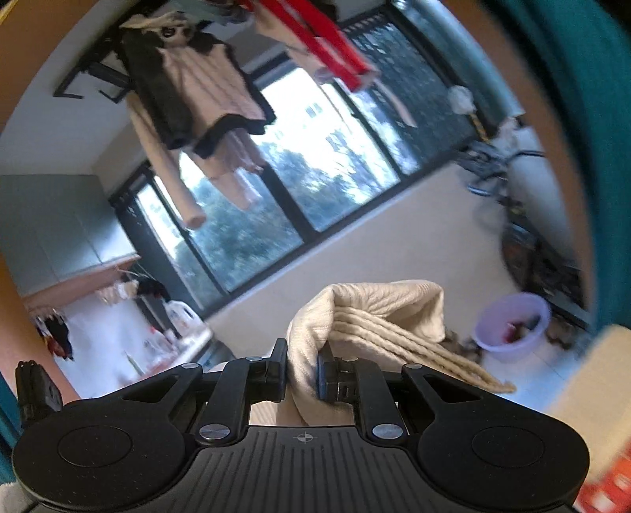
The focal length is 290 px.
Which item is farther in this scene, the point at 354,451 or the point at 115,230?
the point at 115,230

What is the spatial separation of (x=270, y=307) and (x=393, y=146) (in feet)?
4.272

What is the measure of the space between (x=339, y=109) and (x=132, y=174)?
1.640 metres

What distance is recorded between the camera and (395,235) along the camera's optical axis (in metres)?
1.718

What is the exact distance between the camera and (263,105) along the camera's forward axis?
1.038m

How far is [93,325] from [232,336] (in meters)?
0.959

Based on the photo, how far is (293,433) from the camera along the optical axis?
58mm

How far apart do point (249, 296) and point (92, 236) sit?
125.3 cm

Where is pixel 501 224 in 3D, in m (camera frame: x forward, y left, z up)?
(1.592, -1.298, 0.321)

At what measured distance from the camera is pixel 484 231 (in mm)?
1622

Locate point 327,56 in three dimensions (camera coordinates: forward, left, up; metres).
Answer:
(0.879, -0.099, 0.803)

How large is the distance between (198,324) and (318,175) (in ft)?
4.312

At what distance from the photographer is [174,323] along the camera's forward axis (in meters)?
2.042

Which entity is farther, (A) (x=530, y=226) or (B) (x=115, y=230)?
(B) (x=115, y=230)

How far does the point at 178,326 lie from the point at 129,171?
1293 mm

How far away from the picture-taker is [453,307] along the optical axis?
1.750 meters

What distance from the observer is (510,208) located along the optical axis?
122.4 cm

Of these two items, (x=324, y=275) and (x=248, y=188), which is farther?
(x=324, y=275)

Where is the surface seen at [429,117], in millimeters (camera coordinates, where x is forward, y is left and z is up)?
(1602, -835, 1020)

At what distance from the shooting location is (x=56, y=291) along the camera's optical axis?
3.815ft

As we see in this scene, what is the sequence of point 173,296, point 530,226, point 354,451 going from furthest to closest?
point 173,296, point 530,226, point 354,451

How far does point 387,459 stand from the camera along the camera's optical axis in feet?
0.156

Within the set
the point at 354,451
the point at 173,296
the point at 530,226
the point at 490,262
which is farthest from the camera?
the point at 173,296
